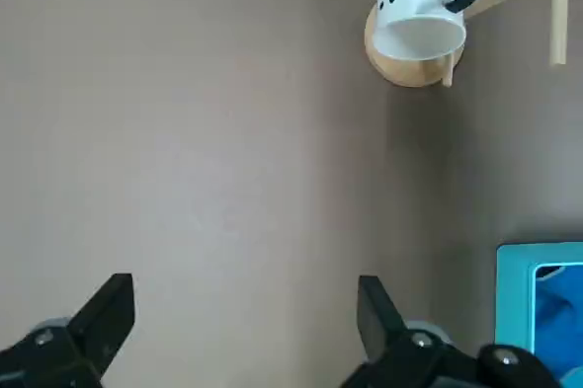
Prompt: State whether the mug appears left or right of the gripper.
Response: right

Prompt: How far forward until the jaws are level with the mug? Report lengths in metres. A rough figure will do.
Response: 0.26 m

